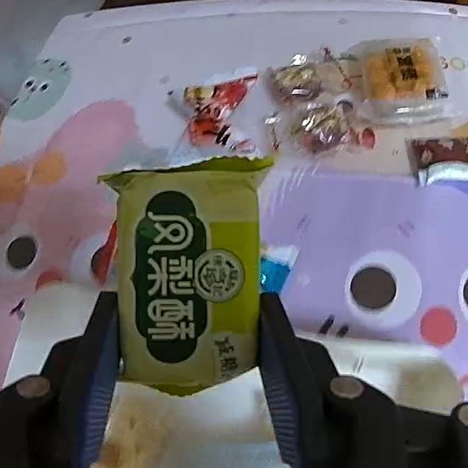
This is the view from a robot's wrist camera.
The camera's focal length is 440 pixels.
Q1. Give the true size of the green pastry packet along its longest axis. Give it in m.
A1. About 0.058 metres

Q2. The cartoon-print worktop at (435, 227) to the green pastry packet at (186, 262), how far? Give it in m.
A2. About 0.317 metres

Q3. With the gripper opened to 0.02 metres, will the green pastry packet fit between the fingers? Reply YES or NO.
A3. NO

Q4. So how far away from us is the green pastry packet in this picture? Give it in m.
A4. About 0.110 metres

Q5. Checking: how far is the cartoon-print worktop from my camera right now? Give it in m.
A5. About 0.339 metres

